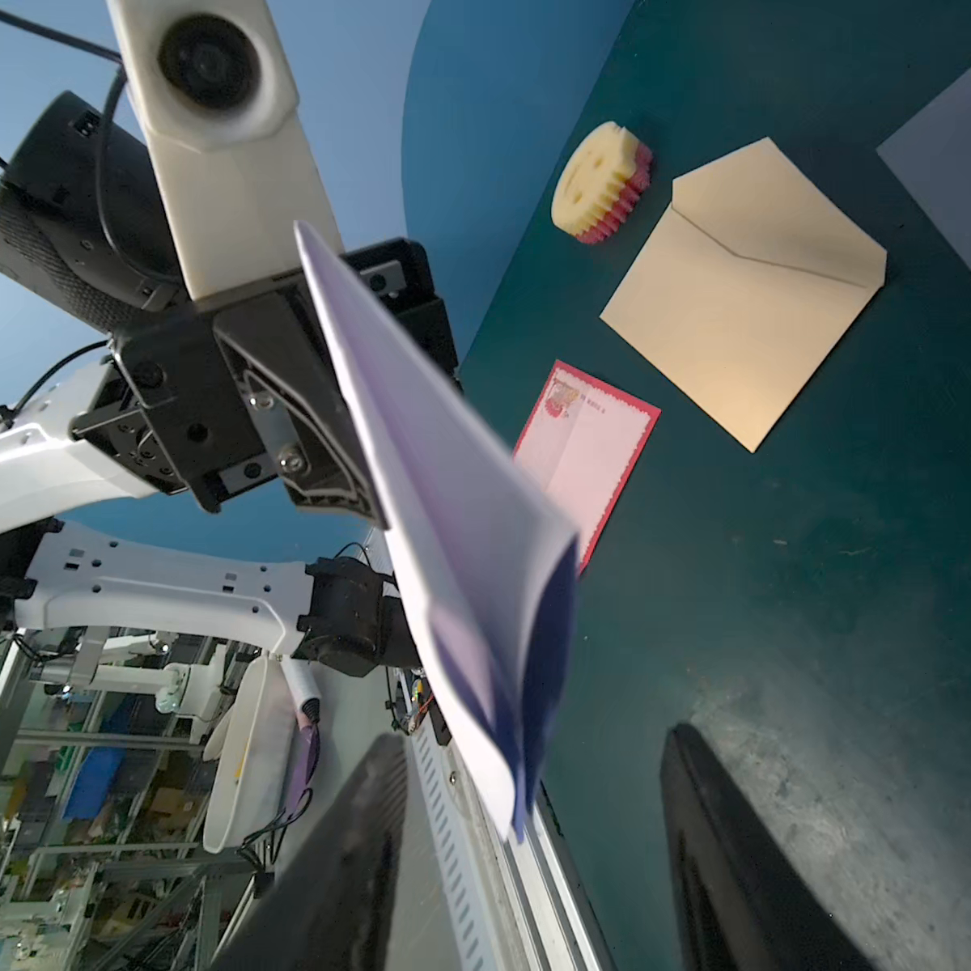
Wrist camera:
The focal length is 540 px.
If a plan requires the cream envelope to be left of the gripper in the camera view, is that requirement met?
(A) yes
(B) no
B
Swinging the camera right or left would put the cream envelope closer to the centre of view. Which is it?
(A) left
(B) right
B
